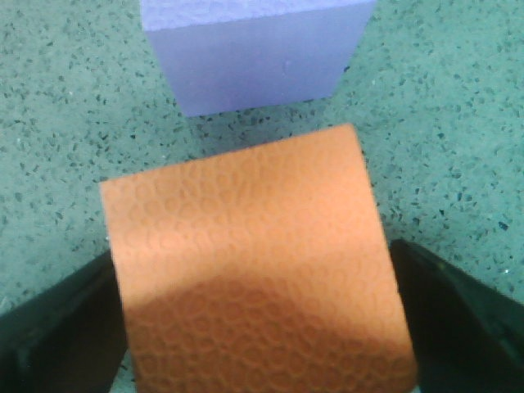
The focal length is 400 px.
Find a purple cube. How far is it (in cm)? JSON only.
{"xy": [233, 55], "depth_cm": 11.4}
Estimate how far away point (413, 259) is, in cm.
9.5
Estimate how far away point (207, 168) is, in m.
0.09
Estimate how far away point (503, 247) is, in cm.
14.7
